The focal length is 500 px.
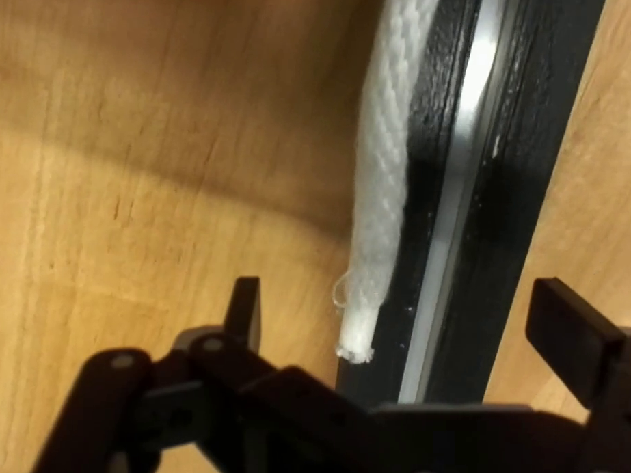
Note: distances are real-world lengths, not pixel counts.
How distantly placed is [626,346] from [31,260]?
25.2 centimetres

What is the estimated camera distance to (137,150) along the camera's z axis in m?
0.23

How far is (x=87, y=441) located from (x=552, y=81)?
0.17 metres

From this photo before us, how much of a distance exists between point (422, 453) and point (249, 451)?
37 millimetres

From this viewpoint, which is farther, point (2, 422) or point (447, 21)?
point (2, 422)

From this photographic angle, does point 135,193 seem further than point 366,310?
Yes

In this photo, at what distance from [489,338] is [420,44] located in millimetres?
129

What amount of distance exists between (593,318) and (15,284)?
0.26 meters

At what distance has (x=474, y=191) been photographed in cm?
18.7

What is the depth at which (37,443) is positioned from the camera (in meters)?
0.30

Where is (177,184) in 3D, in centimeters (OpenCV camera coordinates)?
(-6.6, -2.5, 23.8)

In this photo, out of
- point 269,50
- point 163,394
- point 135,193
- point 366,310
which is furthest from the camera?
point 135,193

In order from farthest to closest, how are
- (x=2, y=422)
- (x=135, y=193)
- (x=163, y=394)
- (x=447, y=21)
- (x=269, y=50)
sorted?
(x=2, y=422)
(x=135, y=193)
(x=269, y=50)
(x=447, y=21)
(x=163, y=394)

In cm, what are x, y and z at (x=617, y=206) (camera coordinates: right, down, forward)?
(15.4, -1.5, 26.0)

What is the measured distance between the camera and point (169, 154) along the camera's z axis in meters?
0.23

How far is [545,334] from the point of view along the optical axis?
0.15m

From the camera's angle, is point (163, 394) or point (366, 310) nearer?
point (163, 394)

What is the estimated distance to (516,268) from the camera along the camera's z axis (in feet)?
0.67

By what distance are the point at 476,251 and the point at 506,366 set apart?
136 millimetres

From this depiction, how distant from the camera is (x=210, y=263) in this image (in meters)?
0.26

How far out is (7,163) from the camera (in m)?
0.23

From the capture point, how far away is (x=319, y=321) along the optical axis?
27.8 centimetres

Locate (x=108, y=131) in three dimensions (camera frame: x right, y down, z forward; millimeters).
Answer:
(-93, -47, 224)
